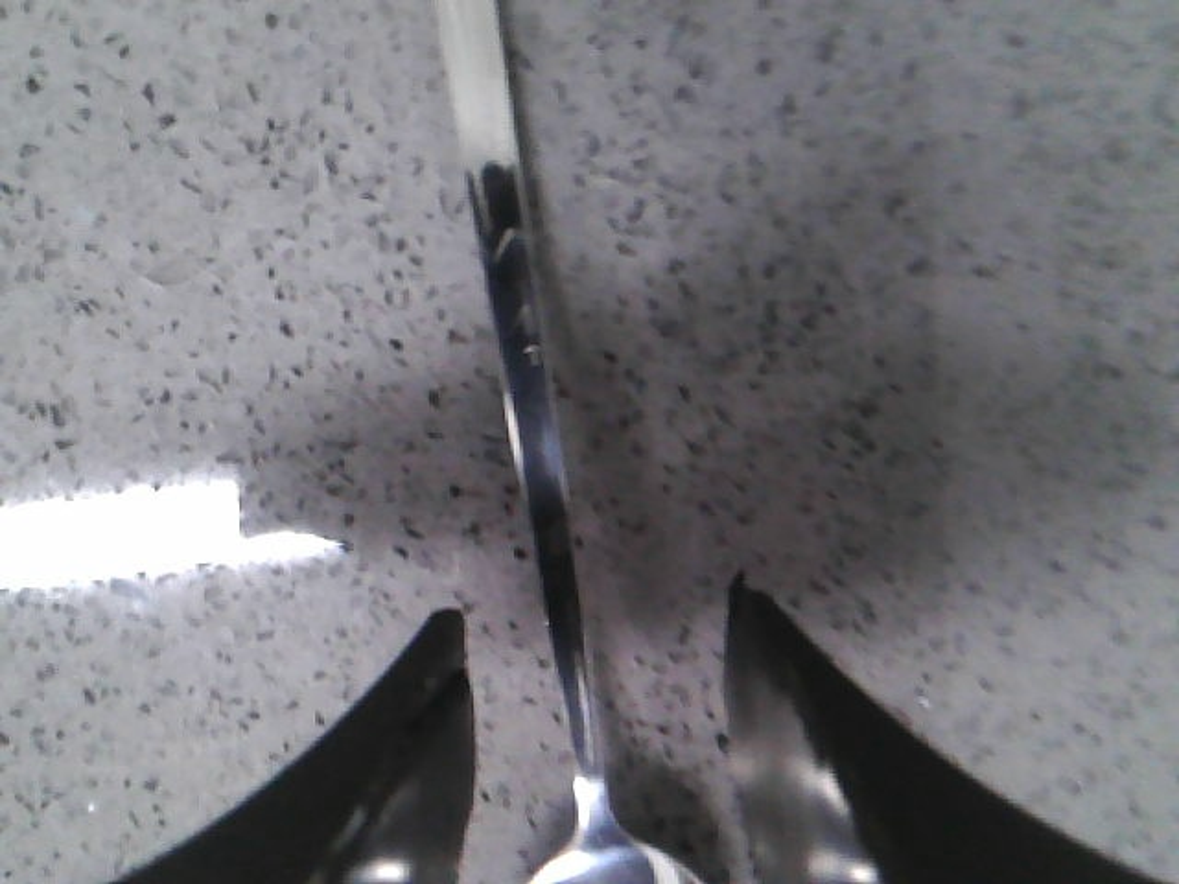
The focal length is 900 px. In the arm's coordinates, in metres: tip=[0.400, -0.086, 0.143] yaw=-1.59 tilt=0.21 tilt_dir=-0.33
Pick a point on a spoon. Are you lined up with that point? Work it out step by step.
Spoon: pixel (599, 855)
Where the gripper would land: (592, 584)
Gap right in the image ≈ 0.000 m
Gap up in the image ≈ -0.047 m
Image right, in the arm's axes = (cos(yaw), sin(yaw)) = (cos(-1.59), sin(-1.59)) = (-0.019, -1.000)
Image up, in the arm's axes = (-sin(yaw), cos(yaw)) = (1.000, -0.019)
Move = gap right * image right + gap up * image up = 0.000 * (-0.019, -1.000) + (-0.047) * (1.000, -0.019) = (-0.047, 0.001) m
New position = tip + move = (0.400, -0.086) + (-0.047, 0.001) = (0.353, -0.085) m
Length of the move = sqrt((-0.047)^2 + 0.001^2) = 0.047 m
Lined up (within 0.02 m)? 0.047 >= 0.02, so no
